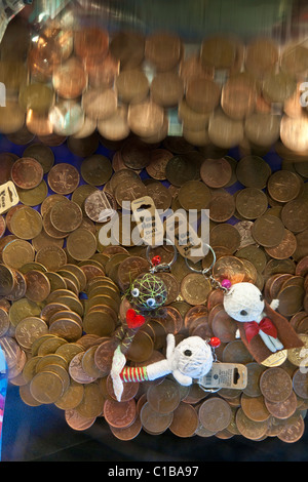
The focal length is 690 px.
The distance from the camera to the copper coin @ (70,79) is 467 mm.
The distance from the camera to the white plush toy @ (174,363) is 485 mm.
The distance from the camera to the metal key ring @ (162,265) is 511 mm.
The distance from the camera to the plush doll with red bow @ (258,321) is 491 mm.
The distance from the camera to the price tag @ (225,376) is 508 mm.
